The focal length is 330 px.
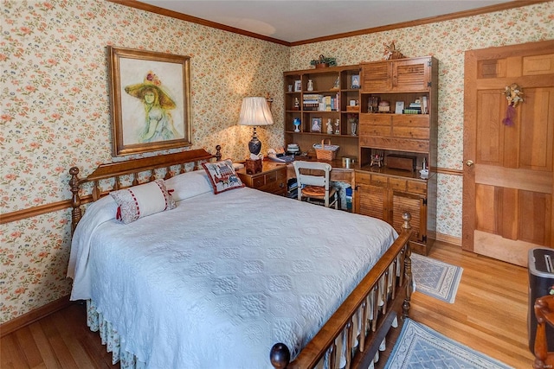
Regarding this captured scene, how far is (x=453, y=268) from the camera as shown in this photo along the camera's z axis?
3.36 m

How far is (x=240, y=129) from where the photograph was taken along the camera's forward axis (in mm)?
4340

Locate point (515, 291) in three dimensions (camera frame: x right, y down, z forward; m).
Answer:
(2.12, 0.95, 2.93)

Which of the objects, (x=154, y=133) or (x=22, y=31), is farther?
(x=154, y=133)

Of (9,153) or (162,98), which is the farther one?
(162,98)

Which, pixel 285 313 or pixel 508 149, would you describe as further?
pixel 508 149

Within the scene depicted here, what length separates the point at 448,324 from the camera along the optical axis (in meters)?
2.53

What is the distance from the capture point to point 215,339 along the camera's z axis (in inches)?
55.5

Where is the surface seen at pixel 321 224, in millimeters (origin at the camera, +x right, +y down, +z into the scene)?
(335, 299, 2479)

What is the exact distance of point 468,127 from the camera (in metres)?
3.57

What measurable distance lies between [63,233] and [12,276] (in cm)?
44

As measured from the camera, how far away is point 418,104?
12.2ft

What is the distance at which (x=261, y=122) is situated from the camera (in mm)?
4020

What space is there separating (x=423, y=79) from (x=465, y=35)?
650 millimetres

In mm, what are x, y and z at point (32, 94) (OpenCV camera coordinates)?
(-1834, -675, 2473)

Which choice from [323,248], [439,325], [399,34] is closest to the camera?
[323,248]

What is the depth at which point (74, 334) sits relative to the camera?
2.47 meters

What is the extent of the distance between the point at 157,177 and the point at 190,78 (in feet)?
3.69

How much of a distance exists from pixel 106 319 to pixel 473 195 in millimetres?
3673

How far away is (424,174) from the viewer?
364 centimetres

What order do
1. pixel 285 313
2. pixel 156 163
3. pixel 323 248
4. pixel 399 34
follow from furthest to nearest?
pixel 399 34, pixel 156 163, pixel 323 248, pixel 285 313

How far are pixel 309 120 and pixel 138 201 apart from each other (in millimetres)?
3041

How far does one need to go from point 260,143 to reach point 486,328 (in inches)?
115
